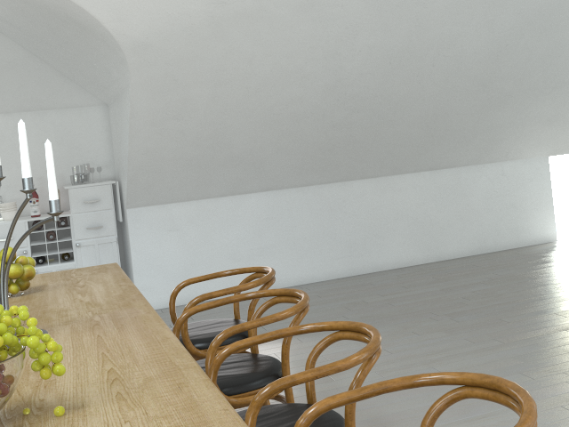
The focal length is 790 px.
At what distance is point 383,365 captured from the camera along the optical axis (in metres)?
4.61

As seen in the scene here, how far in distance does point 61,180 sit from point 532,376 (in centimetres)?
492

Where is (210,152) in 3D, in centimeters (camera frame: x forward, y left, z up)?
(658, 62, 51)

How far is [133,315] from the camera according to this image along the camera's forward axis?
2.77 meters

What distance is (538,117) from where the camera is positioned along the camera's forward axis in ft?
24.6

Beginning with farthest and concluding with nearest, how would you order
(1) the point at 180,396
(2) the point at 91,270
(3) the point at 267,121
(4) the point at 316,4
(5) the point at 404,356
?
(3) the point at 267,121, (4) the point at 316,4, (5) the point at 404,356, (2) the point at 91,270, (1) the point at 180,396

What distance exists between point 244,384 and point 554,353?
7.34ft

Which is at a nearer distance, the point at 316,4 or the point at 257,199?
the point at 316,4

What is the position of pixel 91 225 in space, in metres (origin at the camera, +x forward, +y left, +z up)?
(7.08, 1.70, -0.10)

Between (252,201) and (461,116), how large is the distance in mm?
2075

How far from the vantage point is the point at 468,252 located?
797 cm

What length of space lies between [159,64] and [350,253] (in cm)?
293

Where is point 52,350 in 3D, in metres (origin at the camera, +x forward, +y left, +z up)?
(1.74, 0.49, -0.29)

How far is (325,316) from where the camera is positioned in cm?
604

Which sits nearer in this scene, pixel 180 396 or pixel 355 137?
pixel 180 396

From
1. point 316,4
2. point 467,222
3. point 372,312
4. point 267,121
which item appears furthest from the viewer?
point 467,222

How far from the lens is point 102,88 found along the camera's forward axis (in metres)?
6.80

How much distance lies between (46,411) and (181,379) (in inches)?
12.0

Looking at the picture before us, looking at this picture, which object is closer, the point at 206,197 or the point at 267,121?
the point at 267,121

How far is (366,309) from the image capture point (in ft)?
20.1

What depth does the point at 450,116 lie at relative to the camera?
279 inches

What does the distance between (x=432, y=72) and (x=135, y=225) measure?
114 inches

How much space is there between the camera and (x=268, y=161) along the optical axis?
6922mm
